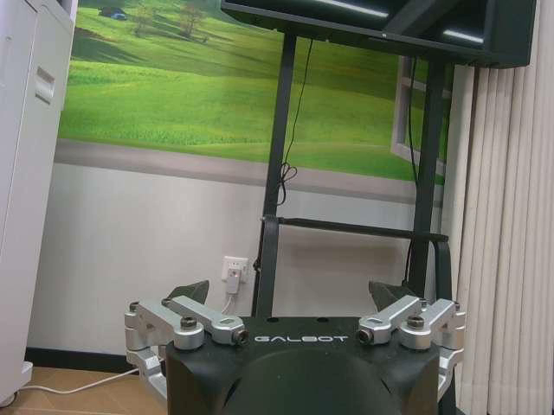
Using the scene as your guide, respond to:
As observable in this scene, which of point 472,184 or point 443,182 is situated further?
point 443,182

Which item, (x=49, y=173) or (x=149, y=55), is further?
(x=149, y=55)

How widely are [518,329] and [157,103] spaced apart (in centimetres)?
142.9

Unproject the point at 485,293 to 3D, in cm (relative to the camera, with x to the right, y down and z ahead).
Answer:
(69.4, 27.4, 109.3)

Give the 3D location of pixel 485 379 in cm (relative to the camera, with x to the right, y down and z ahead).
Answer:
(68.7, 54.8, 108.0)

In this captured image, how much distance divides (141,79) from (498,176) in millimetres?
1259

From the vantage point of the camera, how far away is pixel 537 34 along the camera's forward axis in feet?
3.73

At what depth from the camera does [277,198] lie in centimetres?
106.5

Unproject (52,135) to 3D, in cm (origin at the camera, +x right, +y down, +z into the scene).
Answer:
(-58.7, -19.9, 89.8)

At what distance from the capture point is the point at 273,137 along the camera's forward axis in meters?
1.08

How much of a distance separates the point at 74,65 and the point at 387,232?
116.9cm

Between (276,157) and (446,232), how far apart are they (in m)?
0.64

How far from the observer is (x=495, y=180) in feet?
3.65

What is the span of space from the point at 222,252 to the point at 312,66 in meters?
0.74

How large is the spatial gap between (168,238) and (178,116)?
1.407 feet

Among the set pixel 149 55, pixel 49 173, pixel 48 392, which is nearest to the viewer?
pixel 49 173

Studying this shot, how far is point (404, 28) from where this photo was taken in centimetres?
100.1

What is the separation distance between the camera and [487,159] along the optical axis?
1113 mm

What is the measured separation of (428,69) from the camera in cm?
116.5

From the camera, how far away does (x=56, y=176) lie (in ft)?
3.76

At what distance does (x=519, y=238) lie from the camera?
110.7 centimetres

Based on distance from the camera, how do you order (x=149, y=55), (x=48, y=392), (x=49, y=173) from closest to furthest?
(x=49, y=173)
(x=48, y=392)
(x=149, y=55)
